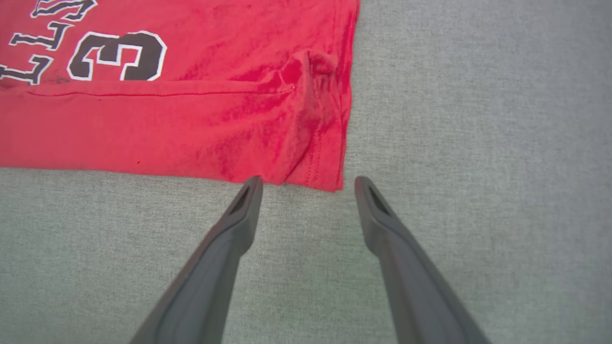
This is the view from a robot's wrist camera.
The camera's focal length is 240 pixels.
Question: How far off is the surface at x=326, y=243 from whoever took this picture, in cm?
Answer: around 14.9 centimeters

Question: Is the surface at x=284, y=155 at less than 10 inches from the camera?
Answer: yes

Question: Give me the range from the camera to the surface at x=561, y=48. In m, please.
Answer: around 0.169 meters

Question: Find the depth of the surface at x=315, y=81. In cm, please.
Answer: around 15.1 centimeters

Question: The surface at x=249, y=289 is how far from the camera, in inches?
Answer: around 5.9 inches

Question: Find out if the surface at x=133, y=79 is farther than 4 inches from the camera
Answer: yes

